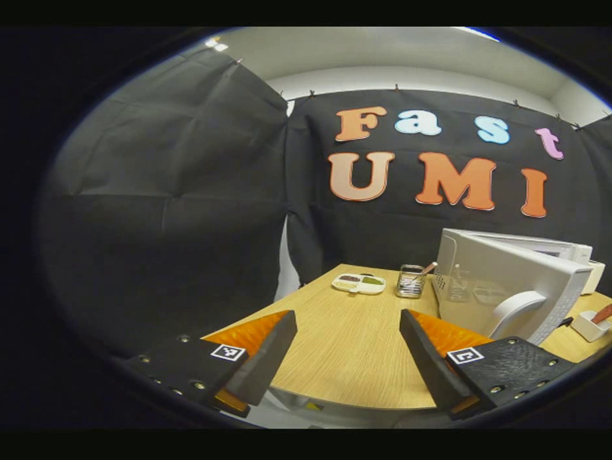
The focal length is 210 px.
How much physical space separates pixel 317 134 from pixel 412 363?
1.27 metres

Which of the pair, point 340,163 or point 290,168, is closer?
point 340,163

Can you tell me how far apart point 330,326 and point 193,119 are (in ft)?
3.25

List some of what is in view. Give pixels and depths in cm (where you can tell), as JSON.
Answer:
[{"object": "condiment dish", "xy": [359, 282], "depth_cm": 65.7}, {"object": "plain white ceiling", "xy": [384, 54]}, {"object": "wooden table", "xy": [345, 340], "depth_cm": 34.7}]

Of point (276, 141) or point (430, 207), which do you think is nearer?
point (430, 207)

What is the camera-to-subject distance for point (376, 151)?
3.140 ft

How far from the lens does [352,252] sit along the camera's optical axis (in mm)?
1037

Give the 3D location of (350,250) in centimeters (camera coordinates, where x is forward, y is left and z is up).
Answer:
(104.1, -22.5, -12.0)

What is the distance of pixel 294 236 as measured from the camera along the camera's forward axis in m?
1.21

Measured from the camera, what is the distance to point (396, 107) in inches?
35.94

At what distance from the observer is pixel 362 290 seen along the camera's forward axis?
0.60m

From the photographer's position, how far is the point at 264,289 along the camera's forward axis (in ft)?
3.65

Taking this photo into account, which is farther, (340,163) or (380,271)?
(340,163)

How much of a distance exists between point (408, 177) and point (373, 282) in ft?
1.92

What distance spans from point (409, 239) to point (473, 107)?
96.8cm

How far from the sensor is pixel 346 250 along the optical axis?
1.05 metres

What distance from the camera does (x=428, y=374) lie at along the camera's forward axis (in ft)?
0.23

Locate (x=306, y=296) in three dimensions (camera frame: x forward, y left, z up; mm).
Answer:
(553, 3, -205)
